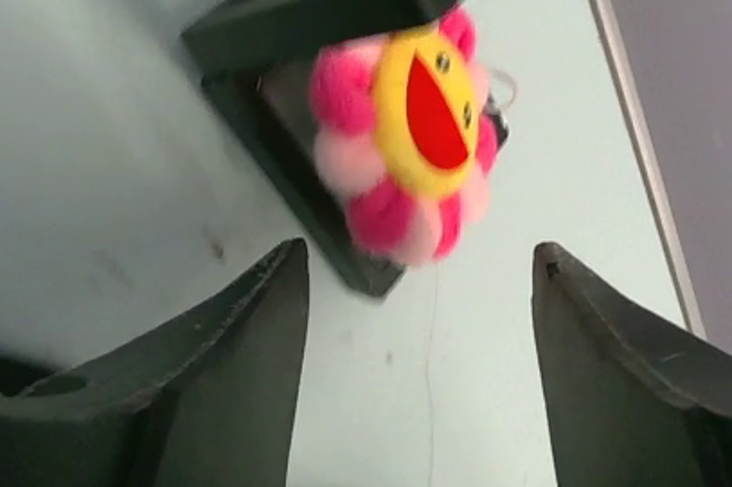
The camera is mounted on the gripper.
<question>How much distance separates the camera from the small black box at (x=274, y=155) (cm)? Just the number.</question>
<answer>15.5</answer>
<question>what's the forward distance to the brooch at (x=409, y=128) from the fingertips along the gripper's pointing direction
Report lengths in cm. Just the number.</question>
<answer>2.5</answer>
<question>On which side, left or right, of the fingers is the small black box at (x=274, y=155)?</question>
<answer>left</answer>
